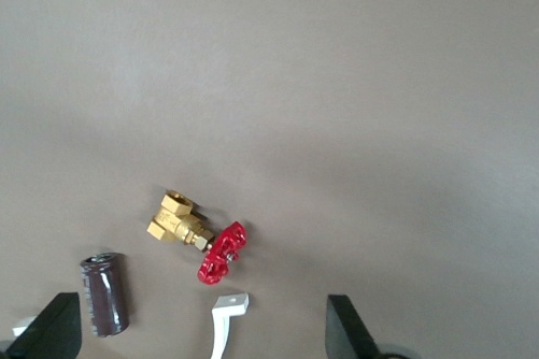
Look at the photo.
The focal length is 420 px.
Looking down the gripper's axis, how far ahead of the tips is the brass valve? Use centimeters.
15.5 cm
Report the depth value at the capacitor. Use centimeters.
33.2 cm
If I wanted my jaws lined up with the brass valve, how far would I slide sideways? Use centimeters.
Left 1.6 cm
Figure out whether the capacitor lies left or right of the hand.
Left
